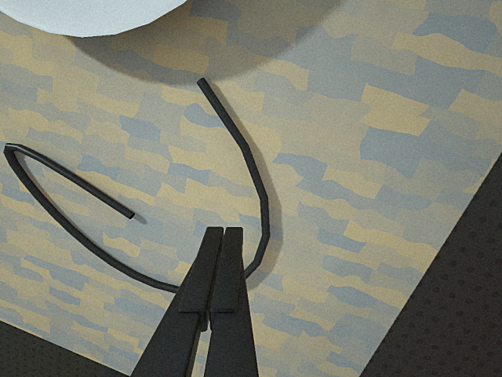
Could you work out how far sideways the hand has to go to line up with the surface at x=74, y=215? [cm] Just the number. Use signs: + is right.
-14

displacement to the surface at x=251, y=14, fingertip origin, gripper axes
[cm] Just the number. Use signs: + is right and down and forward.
[1, -10, 8]

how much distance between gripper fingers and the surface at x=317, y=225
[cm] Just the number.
9

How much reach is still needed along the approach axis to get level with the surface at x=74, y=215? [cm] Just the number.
10

